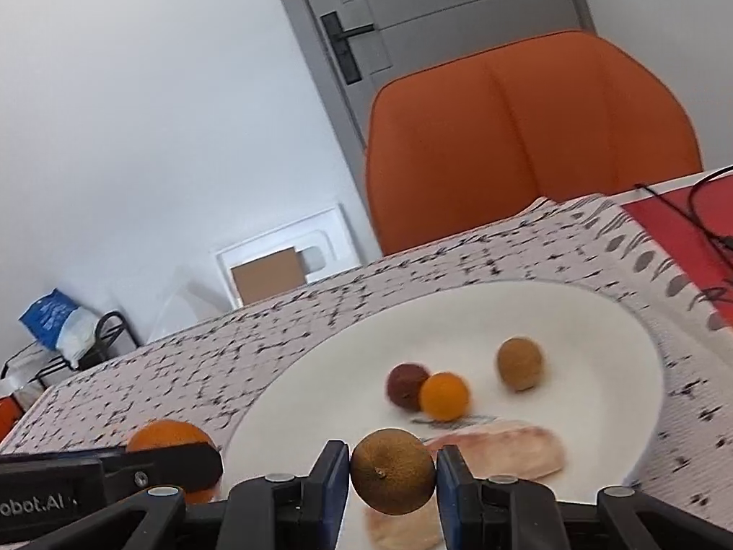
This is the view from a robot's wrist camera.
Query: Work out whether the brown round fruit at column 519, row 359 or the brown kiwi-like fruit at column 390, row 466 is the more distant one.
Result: brown round fruit
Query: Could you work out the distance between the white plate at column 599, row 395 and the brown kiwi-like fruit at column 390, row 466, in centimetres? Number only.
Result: 14.0
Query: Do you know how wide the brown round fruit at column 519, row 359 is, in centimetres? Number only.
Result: 2.3
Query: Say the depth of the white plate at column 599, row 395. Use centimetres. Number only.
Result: 22.9
